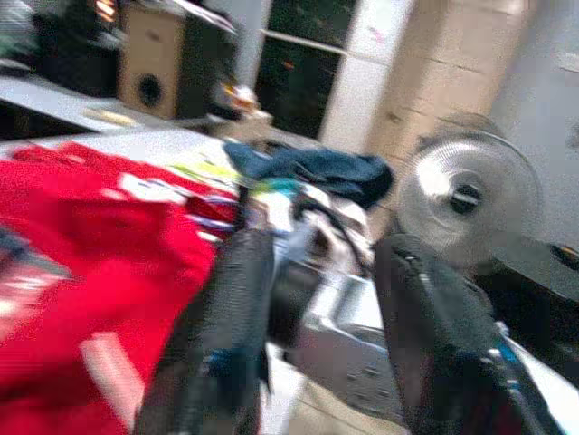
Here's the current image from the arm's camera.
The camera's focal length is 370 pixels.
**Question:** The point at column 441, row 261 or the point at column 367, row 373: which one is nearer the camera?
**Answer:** The point at column 441, row 261.

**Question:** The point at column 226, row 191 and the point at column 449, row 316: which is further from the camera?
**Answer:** The point at column 226, row 191.

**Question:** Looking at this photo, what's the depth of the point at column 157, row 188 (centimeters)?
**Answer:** 57.6 centimetres.

